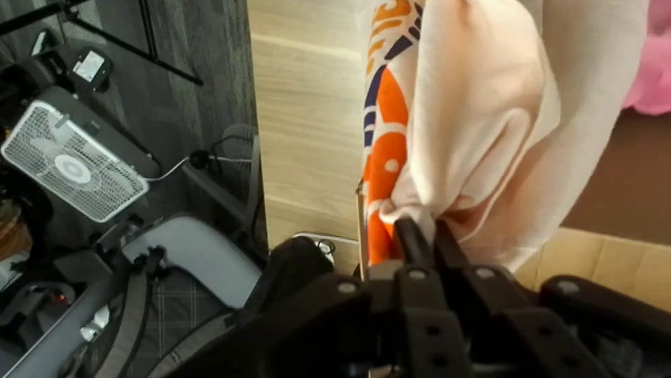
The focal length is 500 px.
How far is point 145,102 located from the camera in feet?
6.22

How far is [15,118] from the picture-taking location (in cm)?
208.2

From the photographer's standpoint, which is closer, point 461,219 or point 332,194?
point 461,219

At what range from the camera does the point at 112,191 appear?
2.16 metres

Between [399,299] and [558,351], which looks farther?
[399,299]

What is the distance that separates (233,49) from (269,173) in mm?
912

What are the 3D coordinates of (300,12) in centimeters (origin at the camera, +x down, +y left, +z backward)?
(-22.2, 4.4, -62.9)

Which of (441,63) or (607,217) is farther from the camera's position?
(607,217)

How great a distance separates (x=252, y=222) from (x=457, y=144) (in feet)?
5.52

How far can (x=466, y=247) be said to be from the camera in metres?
0.17

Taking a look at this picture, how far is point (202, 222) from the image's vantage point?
4.494 feet

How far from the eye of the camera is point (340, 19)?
61.6cm

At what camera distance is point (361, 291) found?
0.12 m

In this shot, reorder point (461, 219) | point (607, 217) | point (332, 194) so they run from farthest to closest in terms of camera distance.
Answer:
1. point (332, 194)
2. point (607, 217)
3. point (461, 219)

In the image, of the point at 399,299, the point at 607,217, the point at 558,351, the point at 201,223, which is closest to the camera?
the point at 558,351

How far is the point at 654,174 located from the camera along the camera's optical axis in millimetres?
406

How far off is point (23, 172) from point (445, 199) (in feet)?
8.96

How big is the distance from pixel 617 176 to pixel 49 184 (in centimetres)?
236.7

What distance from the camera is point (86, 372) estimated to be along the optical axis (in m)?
1.43

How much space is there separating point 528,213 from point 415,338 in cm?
9.7

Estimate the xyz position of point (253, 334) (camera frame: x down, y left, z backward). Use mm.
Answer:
(29, 17, -102)

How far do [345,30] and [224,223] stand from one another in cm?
158.9

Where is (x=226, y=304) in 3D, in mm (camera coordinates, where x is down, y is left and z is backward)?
(342, 321, -1486)
